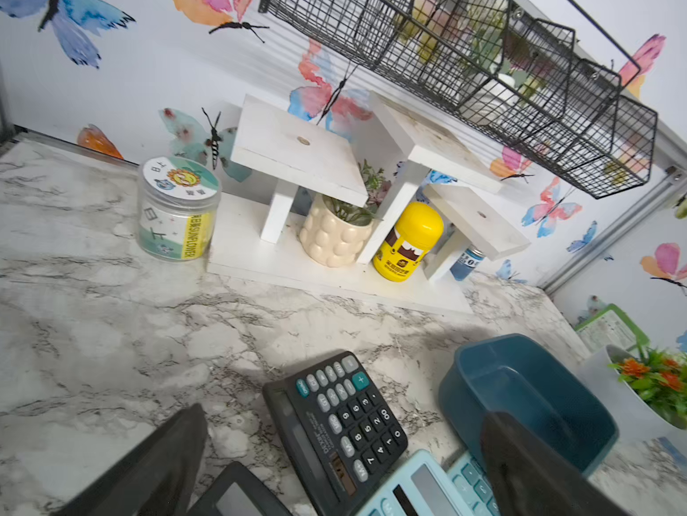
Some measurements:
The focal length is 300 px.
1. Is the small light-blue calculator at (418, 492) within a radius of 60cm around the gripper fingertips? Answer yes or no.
yes
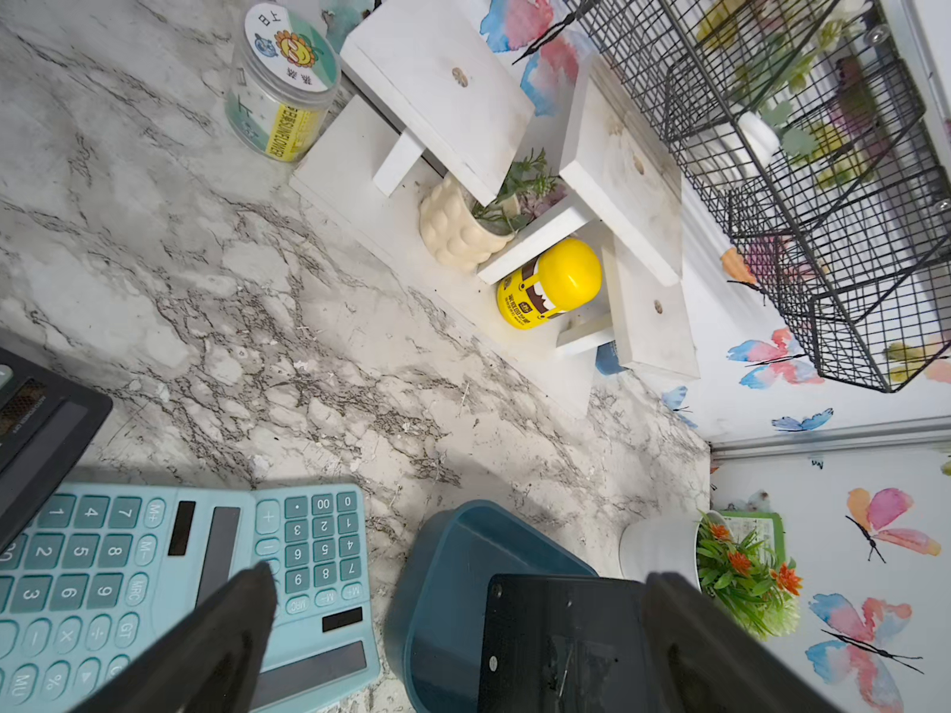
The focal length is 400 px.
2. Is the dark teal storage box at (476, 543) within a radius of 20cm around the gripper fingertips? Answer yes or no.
no
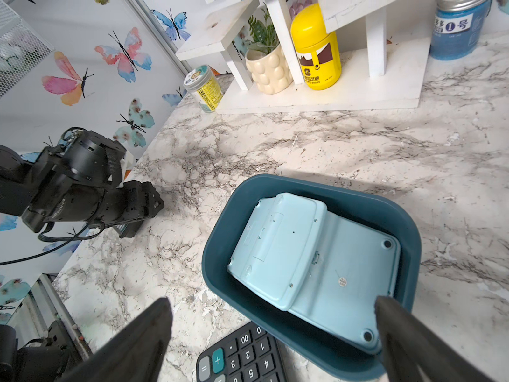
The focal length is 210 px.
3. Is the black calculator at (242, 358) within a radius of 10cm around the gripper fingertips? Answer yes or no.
no
